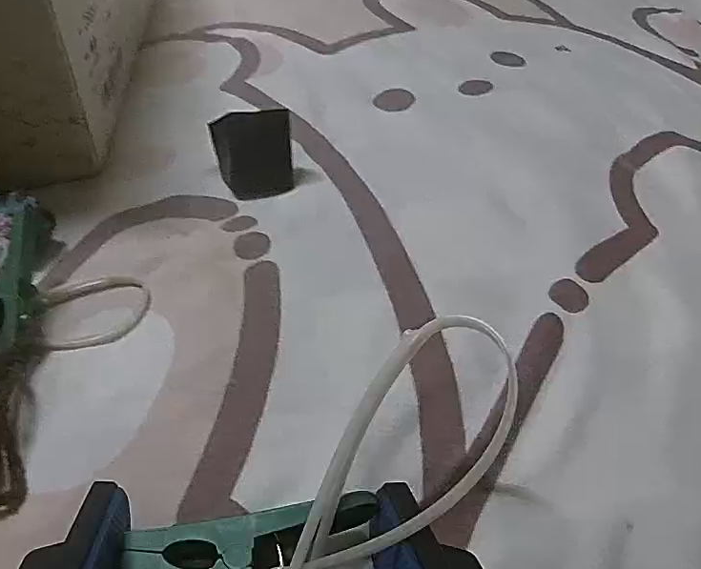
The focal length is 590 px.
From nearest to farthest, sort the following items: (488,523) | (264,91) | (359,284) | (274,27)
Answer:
(488,523)
(359,284)
(264,91)
(274,27)

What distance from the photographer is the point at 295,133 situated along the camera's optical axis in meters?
0.243

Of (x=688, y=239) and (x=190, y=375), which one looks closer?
(x=190, y=375)

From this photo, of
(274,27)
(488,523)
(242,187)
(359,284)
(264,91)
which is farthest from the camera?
(274,27)

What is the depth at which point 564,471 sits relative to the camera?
0.424 feet

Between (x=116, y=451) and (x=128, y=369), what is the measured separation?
0.090ft

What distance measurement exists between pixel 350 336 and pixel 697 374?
0.104 m

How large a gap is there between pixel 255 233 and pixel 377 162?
0.201 ft

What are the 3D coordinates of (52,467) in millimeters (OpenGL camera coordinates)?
(-72, -45, -126)

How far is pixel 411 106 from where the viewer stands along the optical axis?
0.260m

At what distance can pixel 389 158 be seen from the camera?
228 mm

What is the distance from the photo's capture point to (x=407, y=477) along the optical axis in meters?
0.128

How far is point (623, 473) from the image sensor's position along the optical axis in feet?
0.421

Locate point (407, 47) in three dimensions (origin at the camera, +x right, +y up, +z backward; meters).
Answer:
(0.035, 0.132, -0.309)

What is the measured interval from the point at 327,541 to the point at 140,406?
0.207ft

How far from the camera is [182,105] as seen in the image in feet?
0.871

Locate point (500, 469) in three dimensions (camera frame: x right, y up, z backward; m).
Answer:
(0.036, -0.042, -0.130)

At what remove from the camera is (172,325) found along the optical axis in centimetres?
16.3

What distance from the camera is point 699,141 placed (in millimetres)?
251

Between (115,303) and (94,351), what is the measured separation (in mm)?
20

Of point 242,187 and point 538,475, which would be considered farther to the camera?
point 242,187

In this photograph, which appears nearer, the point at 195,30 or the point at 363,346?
the point at 363,346
